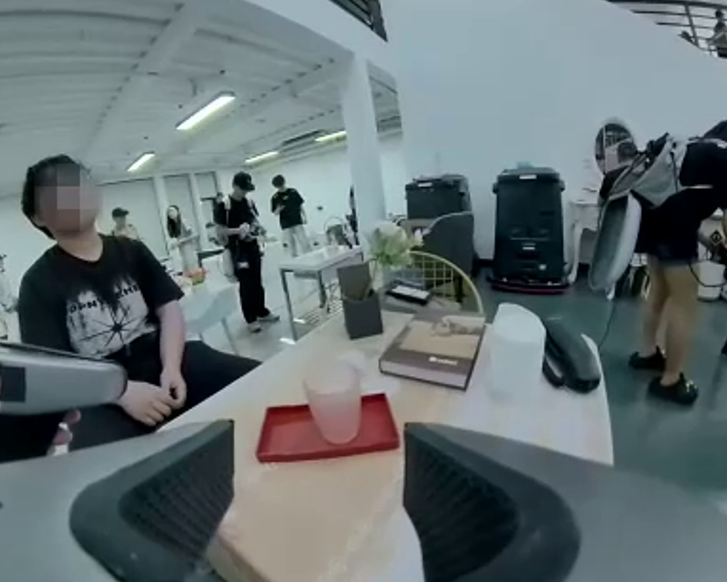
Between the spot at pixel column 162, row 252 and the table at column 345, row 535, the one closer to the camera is the table at column 345, row 535.
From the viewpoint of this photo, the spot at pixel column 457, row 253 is 163 cm away.
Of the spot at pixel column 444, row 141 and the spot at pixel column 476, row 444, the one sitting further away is the spot at pixel column 444, row 141.
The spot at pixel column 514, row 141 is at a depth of 262 cm.
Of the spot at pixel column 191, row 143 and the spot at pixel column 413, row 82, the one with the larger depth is the spot at pixel column 191, row 143.
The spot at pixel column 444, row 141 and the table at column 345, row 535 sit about 338 cm from each other.
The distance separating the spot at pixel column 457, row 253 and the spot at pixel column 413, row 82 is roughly 246 cm.
